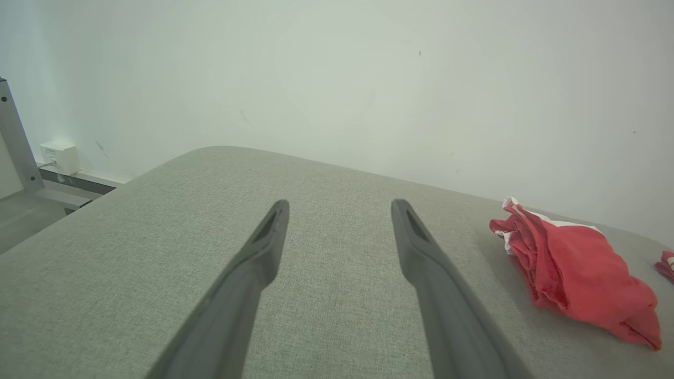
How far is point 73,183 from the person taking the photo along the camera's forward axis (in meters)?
0.81

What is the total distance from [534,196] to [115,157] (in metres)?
1.25

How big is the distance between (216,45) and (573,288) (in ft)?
2.58

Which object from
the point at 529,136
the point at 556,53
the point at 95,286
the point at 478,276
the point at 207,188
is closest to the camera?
the point at 95,286

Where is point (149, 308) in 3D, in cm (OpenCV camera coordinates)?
(-15.6, 8.9, 20.6)

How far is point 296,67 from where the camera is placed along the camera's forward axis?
0.61 meters

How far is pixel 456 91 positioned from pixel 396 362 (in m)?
0.61

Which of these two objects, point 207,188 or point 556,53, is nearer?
point 207,188

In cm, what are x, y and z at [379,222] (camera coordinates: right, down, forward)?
(5.8, 2.9, 34.7)

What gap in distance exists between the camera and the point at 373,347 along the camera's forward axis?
0.21m

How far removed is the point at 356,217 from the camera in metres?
0.35

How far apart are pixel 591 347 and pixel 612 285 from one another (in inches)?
2.54

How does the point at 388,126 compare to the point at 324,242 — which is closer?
the point at 324,242

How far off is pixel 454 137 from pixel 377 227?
0.45m

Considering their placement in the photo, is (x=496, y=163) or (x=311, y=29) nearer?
(x=311, y=29)

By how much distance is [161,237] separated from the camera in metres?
0.27

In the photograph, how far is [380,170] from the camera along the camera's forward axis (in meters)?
0.71

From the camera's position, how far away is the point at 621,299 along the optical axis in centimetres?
23.0

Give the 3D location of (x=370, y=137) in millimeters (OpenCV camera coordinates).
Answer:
(88, -167, 672)

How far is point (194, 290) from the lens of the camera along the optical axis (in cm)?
22.5

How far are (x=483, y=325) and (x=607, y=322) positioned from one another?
288mm

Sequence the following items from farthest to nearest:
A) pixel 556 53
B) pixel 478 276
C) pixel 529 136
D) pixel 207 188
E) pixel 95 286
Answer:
pixel 529 136, pixel 556 53, pixel 207 188, pixel 478 276, pixel 95 286

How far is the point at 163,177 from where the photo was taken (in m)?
0.38
